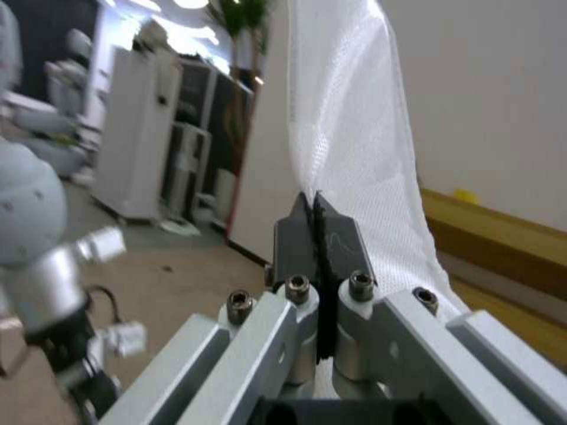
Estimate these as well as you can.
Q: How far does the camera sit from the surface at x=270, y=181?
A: 234 centimeters
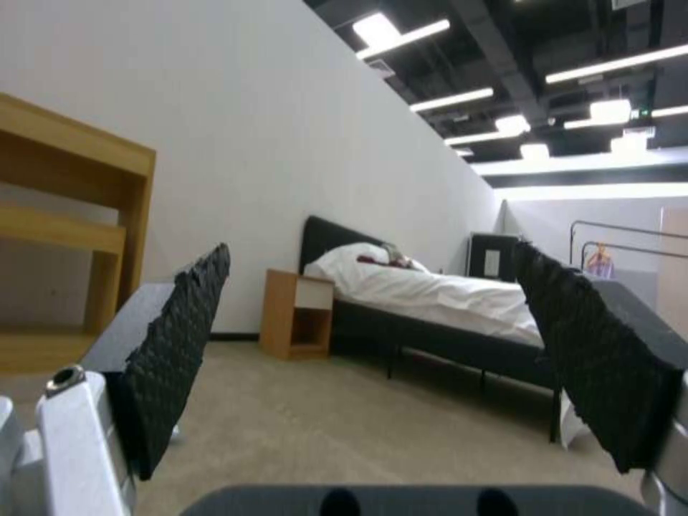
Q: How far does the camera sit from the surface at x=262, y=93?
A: 254 centimeters
